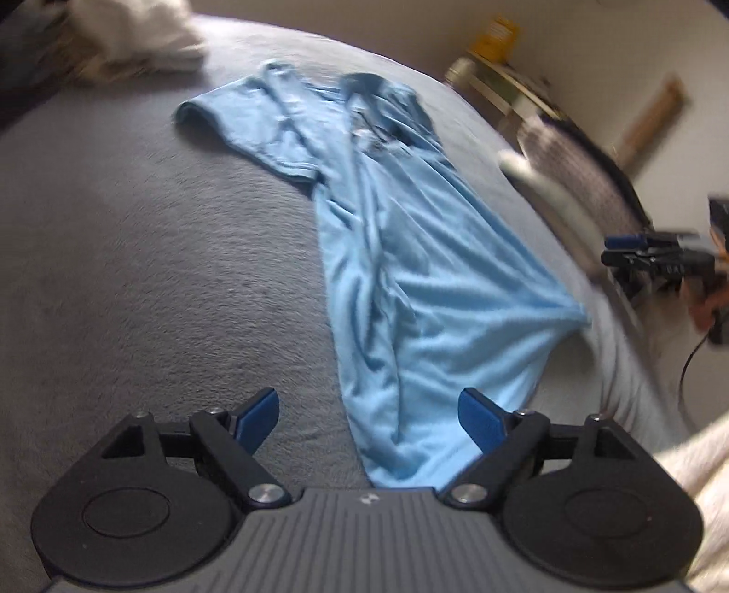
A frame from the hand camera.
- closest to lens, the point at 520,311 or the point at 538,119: point at 520,311
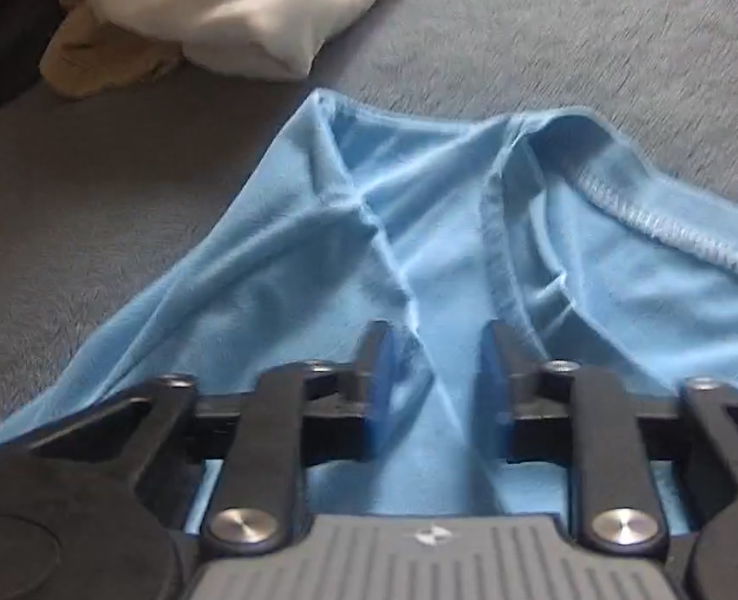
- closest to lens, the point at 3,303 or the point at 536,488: point at 536,488
